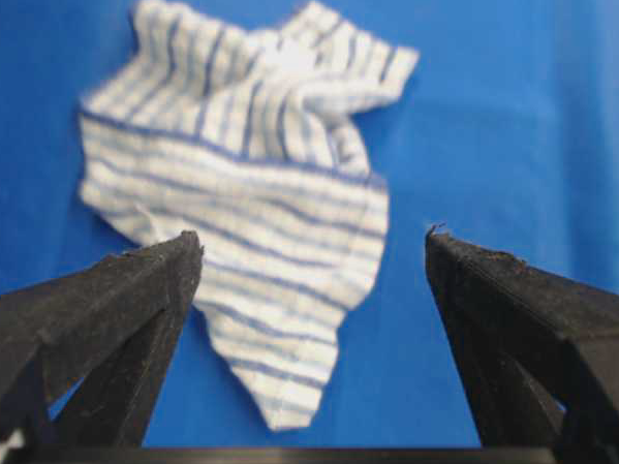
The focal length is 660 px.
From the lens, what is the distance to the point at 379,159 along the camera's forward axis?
0.388 m

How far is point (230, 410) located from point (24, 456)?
24.5cm

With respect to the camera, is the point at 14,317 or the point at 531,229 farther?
the point at 531,229

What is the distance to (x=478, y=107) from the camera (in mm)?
403

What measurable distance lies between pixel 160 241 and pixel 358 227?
0.356ft

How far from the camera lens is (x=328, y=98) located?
387 mm

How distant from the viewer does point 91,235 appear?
14.33 inches

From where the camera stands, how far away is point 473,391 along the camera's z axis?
0.431 ft

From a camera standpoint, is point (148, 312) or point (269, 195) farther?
point (269, 195)

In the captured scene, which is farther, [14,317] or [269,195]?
[269,195]

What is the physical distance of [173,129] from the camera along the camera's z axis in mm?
381

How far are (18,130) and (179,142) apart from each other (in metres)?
0.104

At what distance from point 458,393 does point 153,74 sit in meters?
0.259

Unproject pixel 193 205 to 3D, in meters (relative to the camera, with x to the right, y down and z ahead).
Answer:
(-0.065, -0.015, 0.367)

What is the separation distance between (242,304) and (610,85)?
0.266 meters

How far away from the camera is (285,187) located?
0.368m

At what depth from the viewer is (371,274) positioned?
353 millimetres

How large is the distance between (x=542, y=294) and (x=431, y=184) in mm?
274

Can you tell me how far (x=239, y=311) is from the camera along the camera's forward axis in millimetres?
343

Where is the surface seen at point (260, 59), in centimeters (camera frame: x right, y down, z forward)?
(-3.0, -10.5, 39.8)

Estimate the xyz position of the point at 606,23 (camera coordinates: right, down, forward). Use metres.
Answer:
(0.196, -0.138, 0.433)
